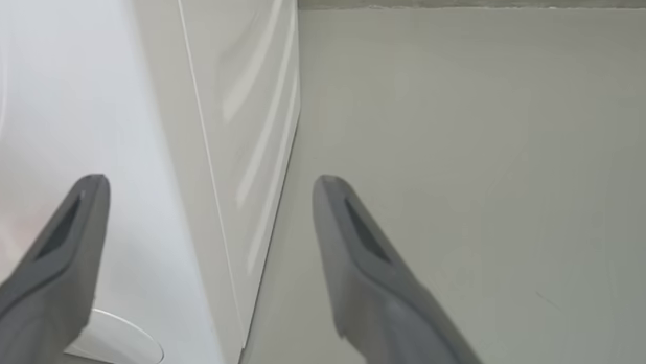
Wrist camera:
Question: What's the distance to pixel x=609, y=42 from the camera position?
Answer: 83.7 centimeters

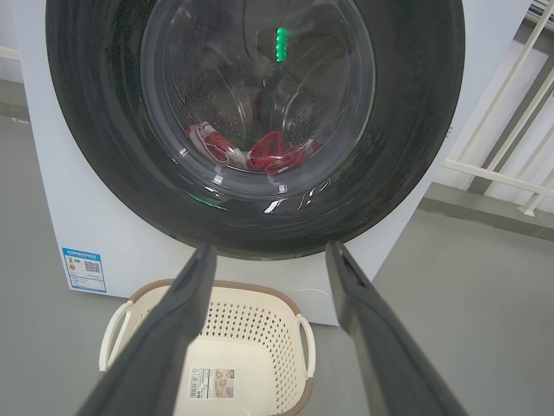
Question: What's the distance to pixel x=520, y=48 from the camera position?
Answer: 103.4 centimeters

